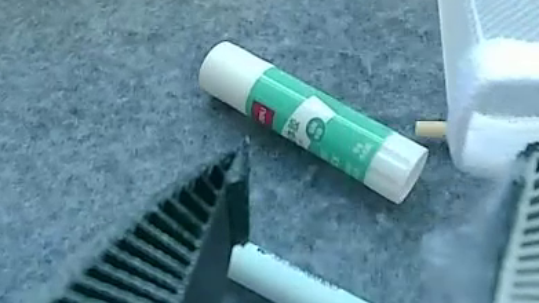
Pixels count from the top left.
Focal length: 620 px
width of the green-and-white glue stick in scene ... 0.7 inches
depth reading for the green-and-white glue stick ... 7.5 inches
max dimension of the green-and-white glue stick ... 3.3 inches
